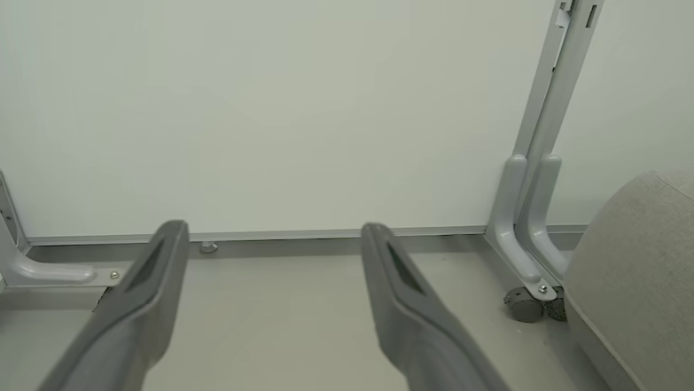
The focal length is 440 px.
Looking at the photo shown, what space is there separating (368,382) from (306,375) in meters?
0.10

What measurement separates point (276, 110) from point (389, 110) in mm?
198

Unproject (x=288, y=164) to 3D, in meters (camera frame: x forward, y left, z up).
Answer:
(0.800, 0.106, 0.058)

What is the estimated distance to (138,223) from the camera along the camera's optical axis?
793 millimetres

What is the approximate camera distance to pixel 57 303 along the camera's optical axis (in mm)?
715

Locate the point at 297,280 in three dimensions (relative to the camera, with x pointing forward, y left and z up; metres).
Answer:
(0.862, 0.097, -0.170)

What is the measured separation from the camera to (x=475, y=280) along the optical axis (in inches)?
36.15

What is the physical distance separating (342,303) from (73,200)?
1.792 feet

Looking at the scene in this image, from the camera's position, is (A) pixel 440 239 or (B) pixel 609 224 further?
(A) pixel 440 239

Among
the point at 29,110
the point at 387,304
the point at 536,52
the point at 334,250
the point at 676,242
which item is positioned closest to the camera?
the point at 387,304

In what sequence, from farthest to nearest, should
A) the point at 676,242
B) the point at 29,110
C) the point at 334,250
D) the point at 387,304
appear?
1. the point at 334,250
2. the point at 29,110
3. the point at 676,242
4. the point at 387,304

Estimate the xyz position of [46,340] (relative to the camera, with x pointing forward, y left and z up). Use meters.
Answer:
(0.650, 0.509, -0.250)

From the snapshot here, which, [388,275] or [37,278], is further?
[37,278]

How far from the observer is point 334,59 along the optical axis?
728 millimetres

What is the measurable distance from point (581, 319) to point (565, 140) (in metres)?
0.35

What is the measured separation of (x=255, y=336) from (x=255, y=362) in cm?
5.4

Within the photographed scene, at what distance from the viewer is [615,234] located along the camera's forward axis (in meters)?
0.65

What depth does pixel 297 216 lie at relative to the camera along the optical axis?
862 millimetres

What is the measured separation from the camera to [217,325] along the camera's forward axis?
0.73m

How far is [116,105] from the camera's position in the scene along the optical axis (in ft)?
2.22

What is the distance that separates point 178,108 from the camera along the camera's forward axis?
705 mm

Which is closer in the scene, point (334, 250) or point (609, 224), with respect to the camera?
point (609, 224)

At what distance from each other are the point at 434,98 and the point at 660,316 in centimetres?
44.5
